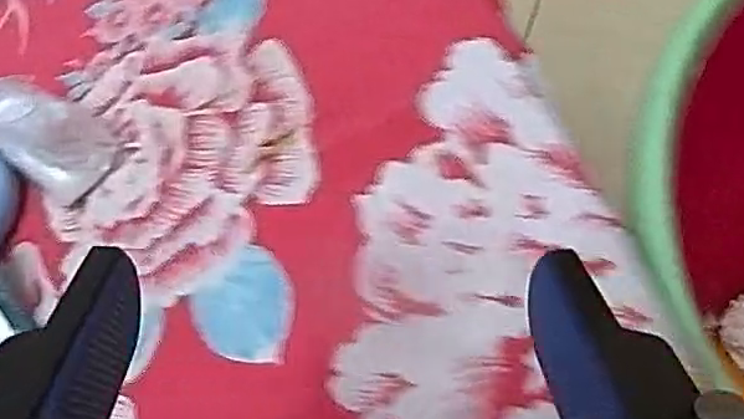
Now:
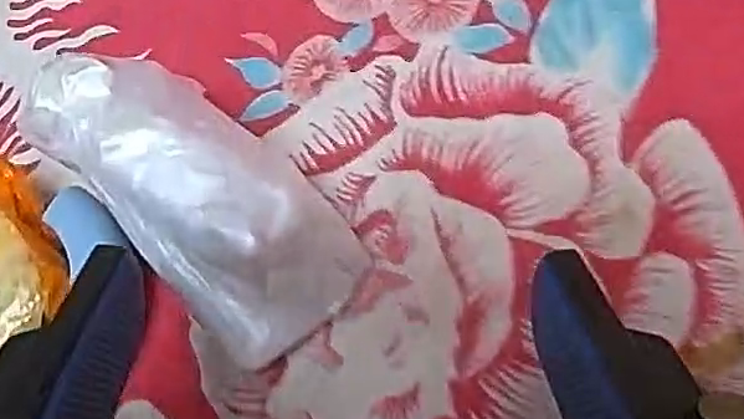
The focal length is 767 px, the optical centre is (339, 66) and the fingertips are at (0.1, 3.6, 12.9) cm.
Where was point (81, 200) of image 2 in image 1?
out of view
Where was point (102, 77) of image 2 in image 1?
out of view
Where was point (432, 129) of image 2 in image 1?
[150, 78]
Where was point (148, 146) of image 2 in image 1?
[12, 105]
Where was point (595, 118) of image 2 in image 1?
[226, 51]
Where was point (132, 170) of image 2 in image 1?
[3, 119]
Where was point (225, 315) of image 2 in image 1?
[55, 180]
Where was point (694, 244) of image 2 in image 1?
[274, 94]
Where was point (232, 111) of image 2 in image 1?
[61, 95]
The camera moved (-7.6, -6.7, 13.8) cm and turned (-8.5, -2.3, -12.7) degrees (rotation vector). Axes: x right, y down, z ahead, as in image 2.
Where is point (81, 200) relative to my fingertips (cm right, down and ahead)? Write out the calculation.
Same point in image 1: out of view, so can't triangulate
Estimated depth: about 15.0 cm
Right of the camera: about -5.3 cm
Down from the camera: about 2.8 cm
From the fingertips = (right, down, depth) - fingertips = (-5.3, 2.8, 15.0) - (0.1, 3.6, 12.9) = (-5.4, -0.8, 2.1) cm
Between the fingers? no
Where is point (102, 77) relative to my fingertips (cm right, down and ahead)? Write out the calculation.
Same point in image 1: out of view, so can't triangulate
Estimated depth: about 14.6 cm
Right of the camera: about -4.7 cm
Down from the camera: about 0.2 cm
From the fingertips = (right, down, depth) - fingertips = (-4.7, 0.2, 14.6) - (0.1, 3.6, 12.9) = (-4.8, -3.4, 1.7) cm
Between the fingers? no
